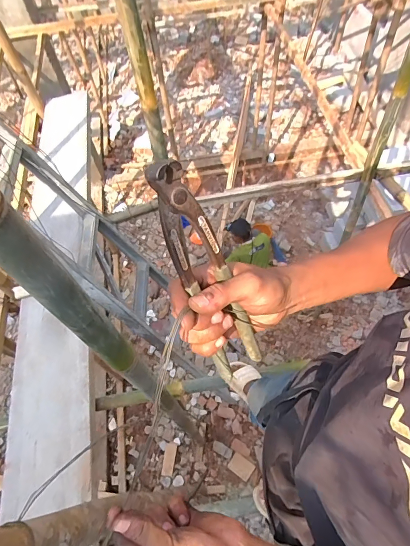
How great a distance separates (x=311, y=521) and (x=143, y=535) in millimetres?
195

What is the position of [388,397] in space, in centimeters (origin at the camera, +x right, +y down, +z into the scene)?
(13.8, 9.4, 26.2)

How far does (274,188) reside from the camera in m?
1.910

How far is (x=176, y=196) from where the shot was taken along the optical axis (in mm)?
255

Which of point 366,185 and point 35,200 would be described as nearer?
point 35,200

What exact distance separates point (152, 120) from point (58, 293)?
1069 millimetres

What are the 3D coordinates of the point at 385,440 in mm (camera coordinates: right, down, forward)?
(139, 129, 268)

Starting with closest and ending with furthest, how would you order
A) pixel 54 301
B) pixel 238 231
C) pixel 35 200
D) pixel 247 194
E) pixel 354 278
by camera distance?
pixel 354 278 → pixel 54 301 → pixel 35 200 → pixel 247 194 → pixel 238 231

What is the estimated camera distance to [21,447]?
1.201m

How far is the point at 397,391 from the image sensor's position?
25.7 cm

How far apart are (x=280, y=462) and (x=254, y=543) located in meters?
0.181

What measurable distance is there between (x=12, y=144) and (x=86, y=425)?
42.29 inches

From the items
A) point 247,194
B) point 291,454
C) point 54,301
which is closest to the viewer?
point 291,454

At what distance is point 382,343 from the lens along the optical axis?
12.72 inches

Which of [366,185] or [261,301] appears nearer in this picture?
[261,301]

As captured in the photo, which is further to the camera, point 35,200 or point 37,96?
point 37,96

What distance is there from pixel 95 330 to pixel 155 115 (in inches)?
40.63

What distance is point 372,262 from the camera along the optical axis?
1.244 ft

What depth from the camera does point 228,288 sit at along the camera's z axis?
0.291 metres

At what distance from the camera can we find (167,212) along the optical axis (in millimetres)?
265

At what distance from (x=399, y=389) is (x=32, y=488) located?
1.280 meters

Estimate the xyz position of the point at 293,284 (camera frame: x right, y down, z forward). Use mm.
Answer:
(88, 11, 347)

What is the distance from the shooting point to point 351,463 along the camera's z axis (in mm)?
310
